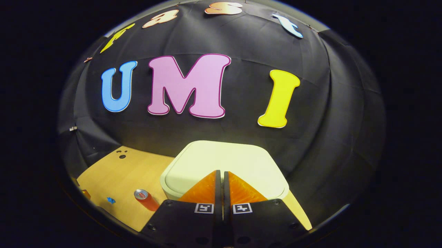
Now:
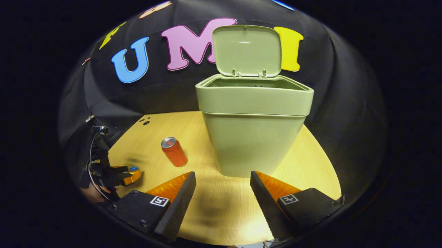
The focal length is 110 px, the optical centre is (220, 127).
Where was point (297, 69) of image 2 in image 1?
[283, 125]
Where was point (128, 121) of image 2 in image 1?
[106, 145]
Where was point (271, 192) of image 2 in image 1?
on the gripper
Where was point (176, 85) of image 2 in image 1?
[154, 129]
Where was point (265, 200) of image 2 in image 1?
on the gripper
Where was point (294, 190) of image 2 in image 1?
on the gripper
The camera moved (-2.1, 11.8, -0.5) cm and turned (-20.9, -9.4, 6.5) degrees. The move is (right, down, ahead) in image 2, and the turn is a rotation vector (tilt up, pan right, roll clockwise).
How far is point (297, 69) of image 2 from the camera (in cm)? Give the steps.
In image 1: (283, 125)
Lens distortion: too large to triangulate
Depth by eye: about 36.8 cm
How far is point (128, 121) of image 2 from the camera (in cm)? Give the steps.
In image 1: (106, 145)
Lens distortion: too large to triangulate
Depth by eye: about 68.4 cm
